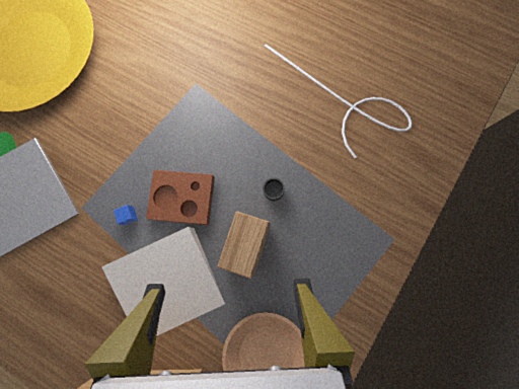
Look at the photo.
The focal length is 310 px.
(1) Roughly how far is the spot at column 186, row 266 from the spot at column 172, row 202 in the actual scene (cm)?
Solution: 10.0 centimetres
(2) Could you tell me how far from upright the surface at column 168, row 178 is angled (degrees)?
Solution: 90°
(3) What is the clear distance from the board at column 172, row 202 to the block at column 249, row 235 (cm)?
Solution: 4.3 centimetres
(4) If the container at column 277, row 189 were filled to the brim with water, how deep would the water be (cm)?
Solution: 1.6 centimetres
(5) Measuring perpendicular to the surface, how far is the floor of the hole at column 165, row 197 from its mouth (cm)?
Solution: 0.8 centimetres
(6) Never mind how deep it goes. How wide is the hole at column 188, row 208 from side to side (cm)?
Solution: 2.6 centimetres
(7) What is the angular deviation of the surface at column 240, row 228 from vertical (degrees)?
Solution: 90°
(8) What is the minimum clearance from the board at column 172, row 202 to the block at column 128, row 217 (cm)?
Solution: 1.9 centimetres
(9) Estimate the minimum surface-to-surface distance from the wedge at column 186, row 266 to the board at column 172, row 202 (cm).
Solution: 0.7 centimetres
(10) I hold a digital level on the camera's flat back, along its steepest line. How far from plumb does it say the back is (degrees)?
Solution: 79°
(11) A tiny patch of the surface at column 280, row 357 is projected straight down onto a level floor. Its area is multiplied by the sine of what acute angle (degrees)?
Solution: 90°
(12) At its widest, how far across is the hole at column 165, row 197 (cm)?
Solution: 3.8 centimetres
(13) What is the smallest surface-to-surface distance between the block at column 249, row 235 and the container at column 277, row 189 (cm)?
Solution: 3.6 centimetres
